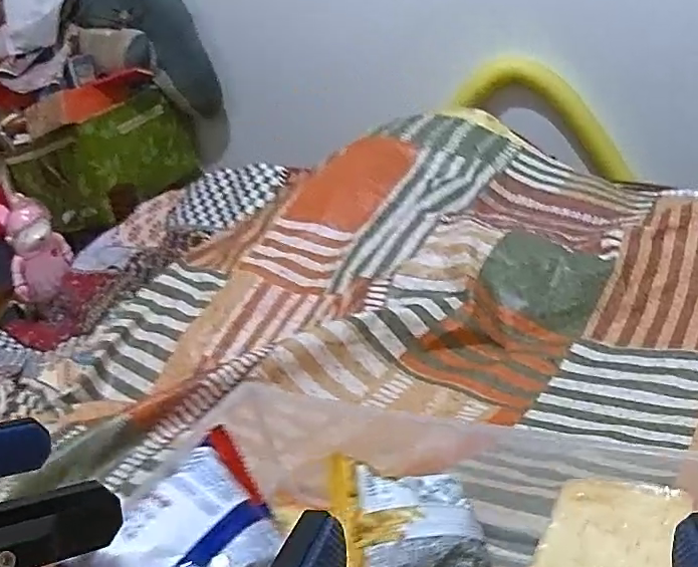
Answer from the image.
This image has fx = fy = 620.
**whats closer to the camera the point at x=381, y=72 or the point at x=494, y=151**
The point at x=494, y=151

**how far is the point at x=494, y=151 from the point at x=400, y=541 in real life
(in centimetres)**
65.4 cm

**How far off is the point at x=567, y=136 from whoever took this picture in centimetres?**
145.0 cm

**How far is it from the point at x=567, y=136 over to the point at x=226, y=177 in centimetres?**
83.6 cm

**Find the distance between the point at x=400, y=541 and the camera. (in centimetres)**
22.8 cm

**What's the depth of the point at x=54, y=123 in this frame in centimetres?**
146.9 cm

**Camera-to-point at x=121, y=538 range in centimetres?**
22.7 cm

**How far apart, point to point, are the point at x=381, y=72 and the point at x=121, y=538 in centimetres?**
151.8 cm

